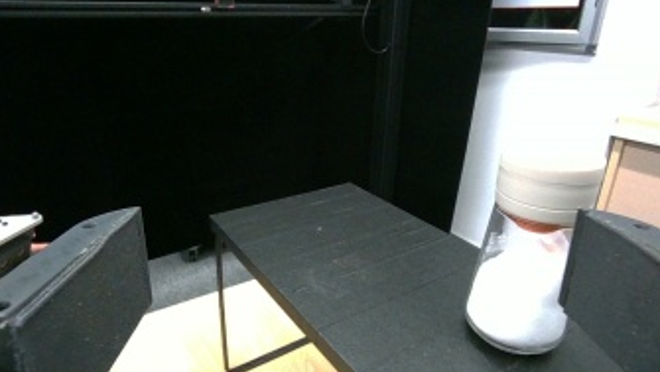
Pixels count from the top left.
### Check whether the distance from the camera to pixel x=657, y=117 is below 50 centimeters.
No.

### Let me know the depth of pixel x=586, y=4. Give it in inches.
Roughly 49.4 inches.

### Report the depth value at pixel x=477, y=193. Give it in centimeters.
Close to 173.0 centimeters.

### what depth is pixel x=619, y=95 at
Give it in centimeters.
127.4 centimeters.

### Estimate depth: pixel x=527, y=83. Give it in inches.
About 58.5 inches from the camera.

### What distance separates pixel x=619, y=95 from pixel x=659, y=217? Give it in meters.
My estimate is 0.371 meters.

